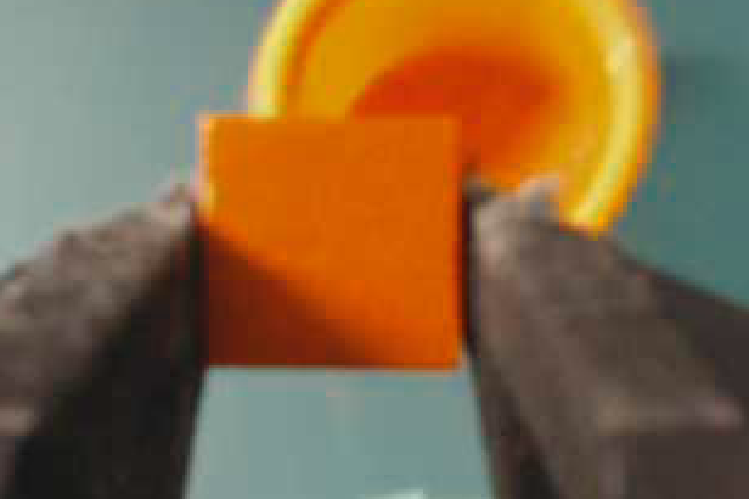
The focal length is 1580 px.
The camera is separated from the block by 14.5 cm.
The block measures 2.3 cm across.
